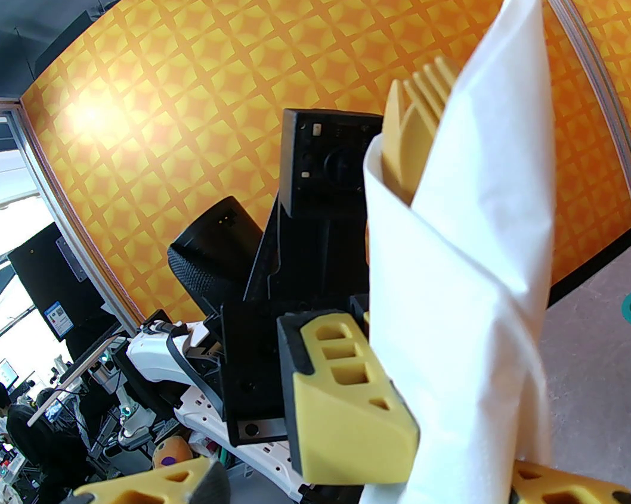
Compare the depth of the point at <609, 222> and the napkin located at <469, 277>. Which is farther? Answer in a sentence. The point at <609, 222> lies farther out.
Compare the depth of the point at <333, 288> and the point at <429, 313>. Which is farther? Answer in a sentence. The point at <333, 288> lies farther out.
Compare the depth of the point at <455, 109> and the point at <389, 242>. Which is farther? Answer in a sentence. The point at <389, 242> lies farther out.
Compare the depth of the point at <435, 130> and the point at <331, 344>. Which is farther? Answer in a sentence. The point at <331, 344> lies farther out.
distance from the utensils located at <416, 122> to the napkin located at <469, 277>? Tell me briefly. Roughly 1.5 in.
